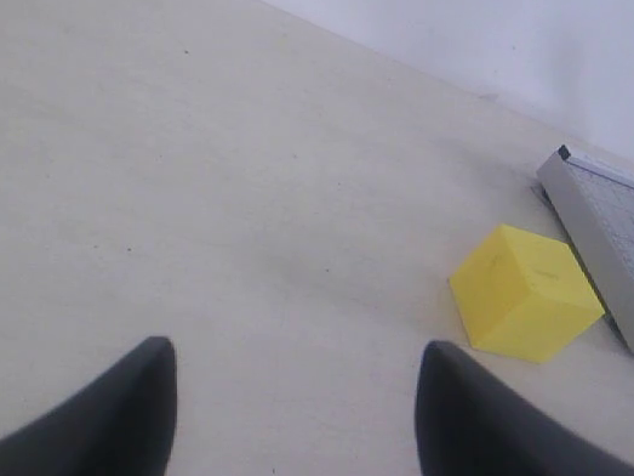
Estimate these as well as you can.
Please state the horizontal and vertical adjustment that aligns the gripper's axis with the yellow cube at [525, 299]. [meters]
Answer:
Right by 0.138 meters, then down by 0.084 meters
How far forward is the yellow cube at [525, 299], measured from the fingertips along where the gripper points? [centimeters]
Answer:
21.4 centimeters
